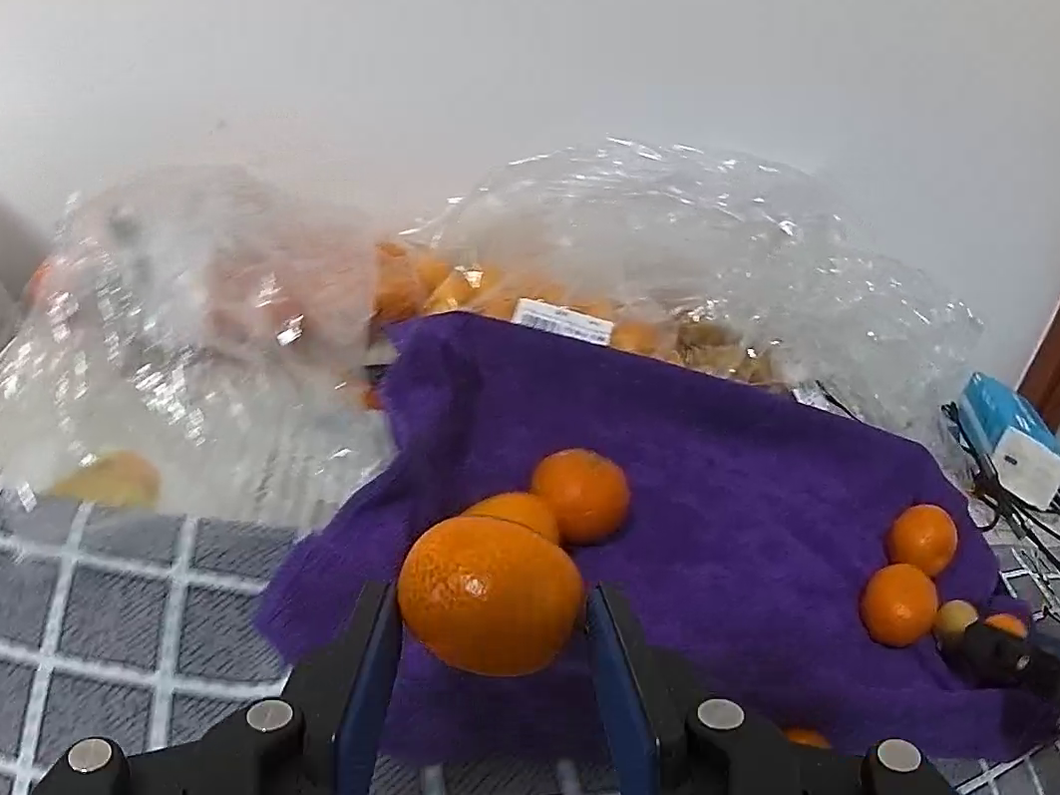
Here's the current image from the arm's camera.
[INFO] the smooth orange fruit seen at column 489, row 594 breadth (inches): 1.3
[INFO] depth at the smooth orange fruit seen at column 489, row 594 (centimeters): 10.7
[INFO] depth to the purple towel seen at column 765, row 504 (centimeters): 30.5
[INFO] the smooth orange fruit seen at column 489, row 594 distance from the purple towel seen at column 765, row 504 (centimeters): 24.7
